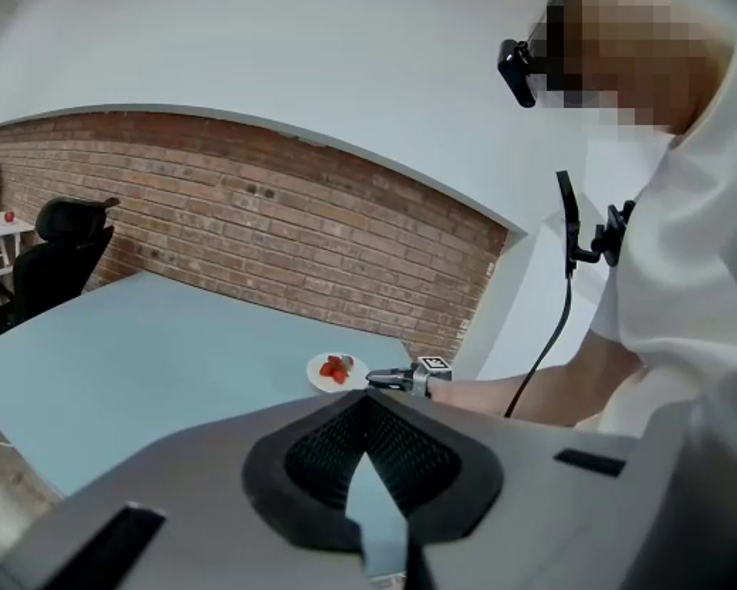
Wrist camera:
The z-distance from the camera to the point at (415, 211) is 82.0 cm.
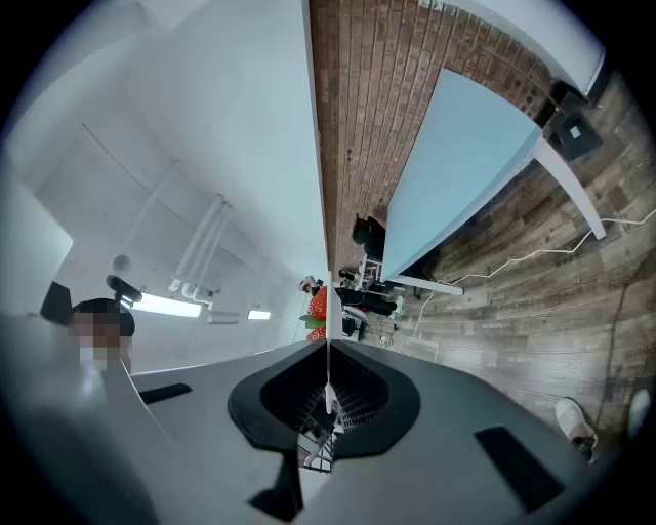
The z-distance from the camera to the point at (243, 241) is 278.2 cm.
